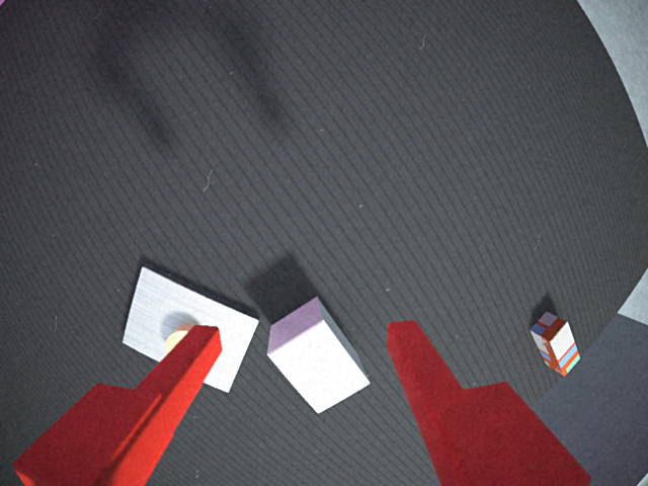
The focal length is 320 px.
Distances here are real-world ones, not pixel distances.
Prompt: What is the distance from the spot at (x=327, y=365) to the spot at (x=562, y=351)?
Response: About 24.3 cm.

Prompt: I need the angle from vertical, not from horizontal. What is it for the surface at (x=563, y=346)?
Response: About 90°.

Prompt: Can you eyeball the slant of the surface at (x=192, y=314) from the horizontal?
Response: About 0°.

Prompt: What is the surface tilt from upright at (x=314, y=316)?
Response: About 0°.

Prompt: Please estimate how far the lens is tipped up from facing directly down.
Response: About 10°.

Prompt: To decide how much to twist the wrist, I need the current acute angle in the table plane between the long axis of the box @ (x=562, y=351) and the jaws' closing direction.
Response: About 52°.

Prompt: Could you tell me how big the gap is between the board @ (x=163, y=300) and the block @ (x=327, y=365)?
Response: About 1.1 cm.

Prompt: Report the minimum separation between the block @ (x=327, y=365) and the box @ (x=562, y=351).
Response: About 18.6 cm.

